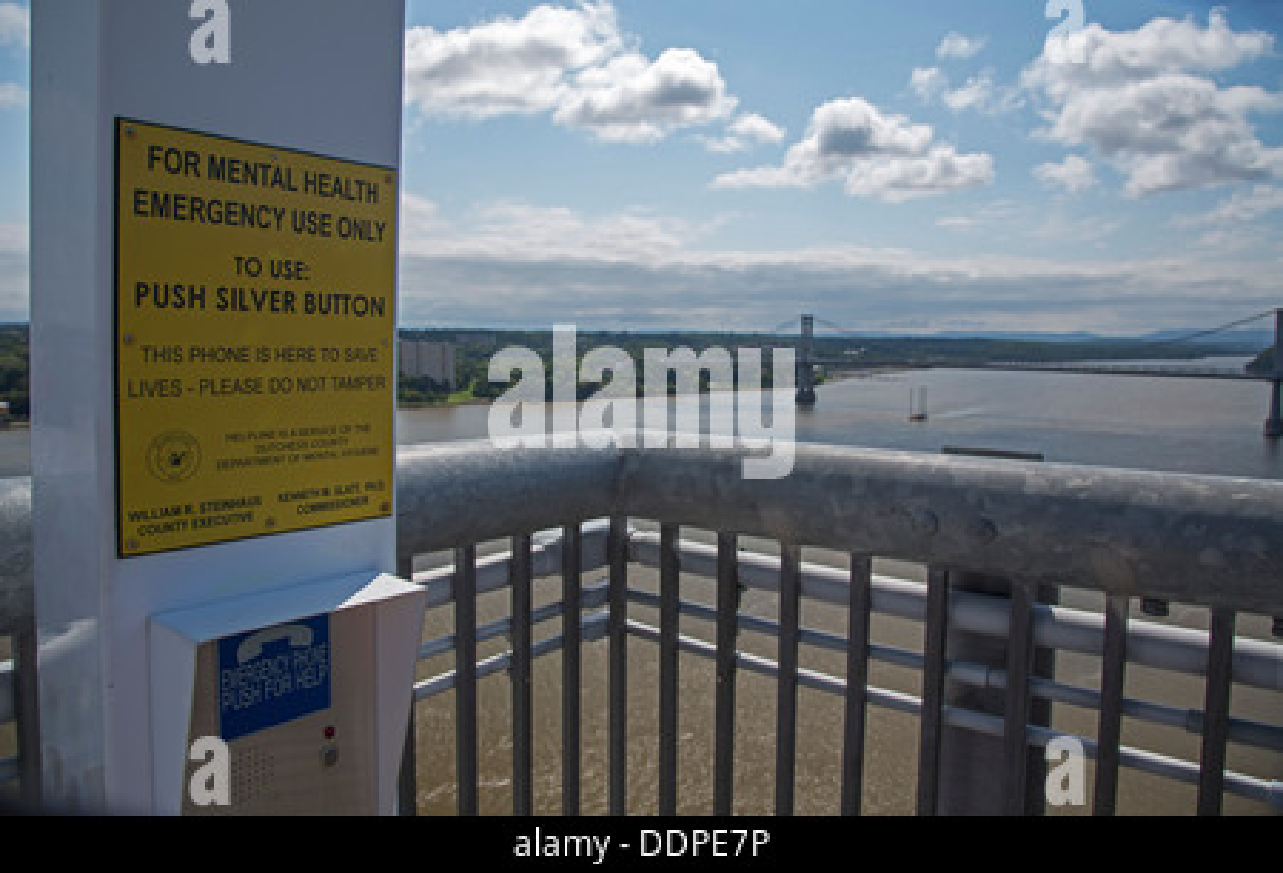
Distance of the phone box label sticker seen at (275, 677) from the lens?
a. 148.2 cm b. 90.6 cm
a
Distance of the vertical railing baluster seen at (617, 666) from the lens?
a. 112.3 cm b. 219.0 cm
b
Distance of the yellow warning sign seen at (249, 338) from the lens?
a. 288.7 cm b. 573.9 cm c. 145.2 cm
c
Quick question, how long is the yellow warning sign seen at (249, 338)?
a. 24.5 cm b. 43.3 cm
b
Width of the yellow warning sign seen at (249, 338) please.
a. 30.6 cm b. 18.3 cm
a
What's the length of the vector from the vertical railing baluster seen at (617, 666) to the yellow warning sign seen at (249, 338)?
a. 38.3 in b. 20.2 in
a
